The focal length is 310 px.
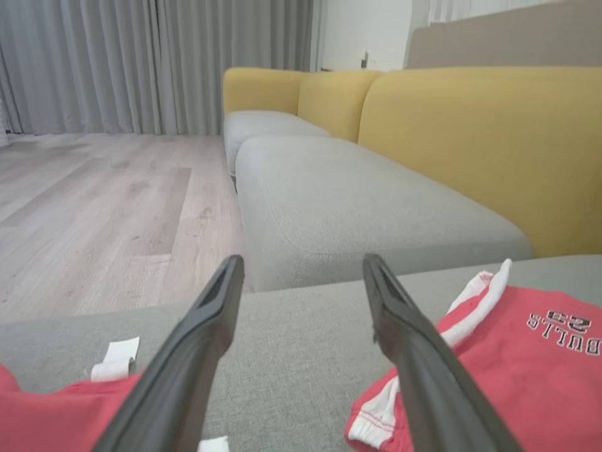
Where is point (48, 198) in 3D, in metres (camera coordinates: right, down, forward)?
(-1.253, -0.137, 1.494)

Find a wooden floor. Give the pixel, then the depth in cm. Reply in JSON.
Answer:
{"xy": [57, 214], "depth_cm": 134.4}

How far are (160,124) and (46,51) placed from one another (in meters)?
1.12

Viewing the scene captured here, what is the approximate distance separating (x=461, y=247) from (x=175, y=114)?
334.3cm

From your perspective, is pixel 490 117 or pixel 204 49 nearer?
pixel 490 117

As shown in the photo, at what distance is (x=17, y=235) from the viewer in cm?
114.6

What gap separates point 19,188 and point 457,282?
6.960 ft

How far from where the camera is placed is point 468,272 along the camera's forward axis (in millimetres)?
433

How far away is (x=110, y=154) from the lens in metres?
2.38

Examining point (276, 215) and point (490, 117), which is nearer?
point (276, 215)

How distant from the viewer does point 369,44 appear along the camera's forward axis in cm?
206.1

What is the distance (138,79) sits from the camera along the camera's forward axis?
3039 mm

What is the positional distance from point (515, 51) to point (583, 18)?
0.23m

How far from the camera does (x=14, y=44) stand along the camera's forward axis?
8.675ft

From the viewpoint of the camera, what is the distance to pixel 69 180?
1.75 m

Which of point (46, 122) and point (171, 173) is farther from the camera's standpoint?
point (46, 122)

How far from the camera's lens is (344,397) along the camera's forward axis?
0.712 ft

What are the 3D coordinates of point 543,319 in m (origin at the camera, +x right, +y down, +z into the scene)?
(0.233, 0.089, 0.282)
